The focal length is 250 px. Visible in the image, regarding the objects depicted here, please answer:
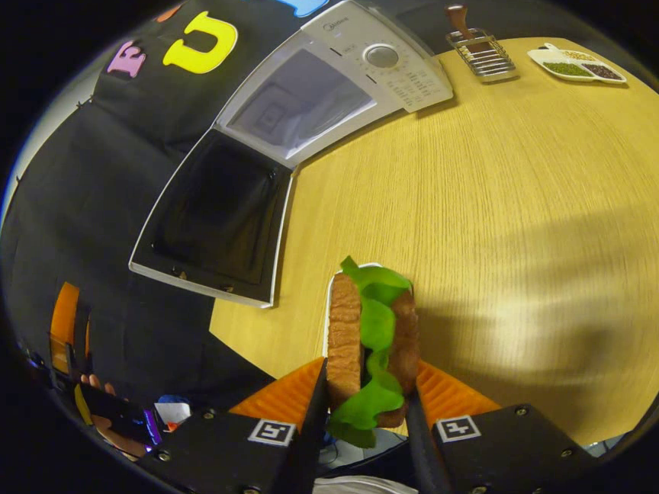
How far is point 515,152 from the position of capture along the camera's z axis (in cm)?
17.7

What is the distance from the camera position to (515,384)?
0.115 meters

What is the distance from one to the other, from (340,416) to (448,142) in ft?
1.056

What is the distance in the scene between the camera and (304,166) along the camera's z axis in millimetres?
532

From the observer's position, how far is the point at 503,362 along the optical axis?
13.2cm

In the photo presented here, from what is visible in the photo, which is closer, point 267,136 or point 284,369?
point 284,369

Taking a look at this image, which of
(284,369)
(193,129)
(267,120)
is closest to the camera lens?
(284,369)

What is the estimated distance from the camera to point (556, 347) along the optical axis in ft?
0.337

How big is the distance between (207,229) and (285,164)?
0.256 m

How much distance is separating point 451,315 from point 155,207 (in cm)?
41.2

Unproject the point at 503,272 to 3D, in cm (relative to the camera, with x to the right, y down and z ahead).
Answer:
(14.0, 2.2, 16.0)

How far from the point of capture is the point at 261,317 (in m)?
0.432

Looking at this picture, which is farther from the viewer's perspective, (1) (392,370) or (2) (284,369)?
(2) (284,369)

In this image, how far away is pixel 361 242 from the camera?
0.995 ft

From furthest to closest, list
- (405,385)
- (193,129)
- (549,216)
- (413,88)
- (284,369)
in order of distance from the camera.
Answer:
(193,129) > (284,369) > (413,88) > (549,216) > (405,385)

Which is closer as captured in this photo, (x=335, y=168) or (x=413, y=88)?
(x=413, y=88)

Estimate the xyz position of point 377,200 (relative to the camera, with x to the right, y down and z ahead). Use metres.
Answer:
(0.061, -0.070, 0.311)

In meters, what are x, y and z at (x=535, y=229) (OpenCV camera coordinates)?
(0.166, -0.019, 0.147)

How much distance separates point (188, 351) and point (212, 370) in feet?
0.488

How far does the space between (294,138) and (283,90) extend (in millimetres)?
142

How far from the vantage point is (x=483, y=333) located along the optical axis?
0.155 metres

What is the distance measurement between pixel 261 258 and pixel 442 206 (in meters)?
0.313

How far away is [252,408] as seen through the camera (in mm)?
78
